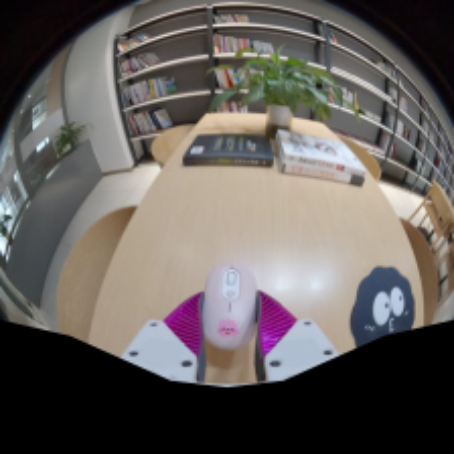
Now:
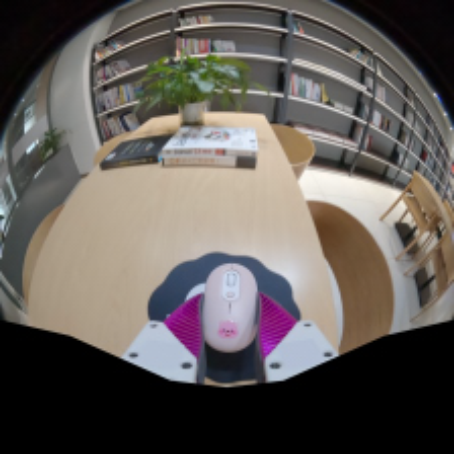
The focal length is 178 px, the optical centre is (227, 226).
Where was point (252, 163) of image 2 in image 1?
[360, 181]
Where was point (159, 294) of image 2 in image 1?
[355, 314]
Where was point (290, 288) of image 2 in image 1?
[410, 287]
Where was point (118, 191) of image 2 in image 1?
[241, 198]
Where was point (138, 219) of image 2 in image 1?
[299, 238]
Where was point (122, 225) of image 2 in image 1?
[282, 246]
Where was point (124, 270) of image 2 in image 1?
[314, 301]
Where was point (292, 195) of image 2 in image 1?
[392, 214]
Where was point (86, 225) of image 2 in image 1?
[211, 245]
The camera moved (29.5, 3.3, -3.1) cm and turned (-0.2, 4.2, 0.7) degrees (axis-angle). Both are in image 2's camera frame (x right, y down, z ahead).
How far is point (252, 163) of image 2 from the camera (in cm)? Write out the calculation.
In image 1: (360, 181)
Lens distortion: too large to triangulate
Depth by eye ~ 45.5 cm
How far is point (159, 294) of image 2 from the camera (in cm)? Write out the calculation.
In image 1: (355, 314)
Lens distortion: too large to triangulate
Depth by eye ~ 24.3 cm
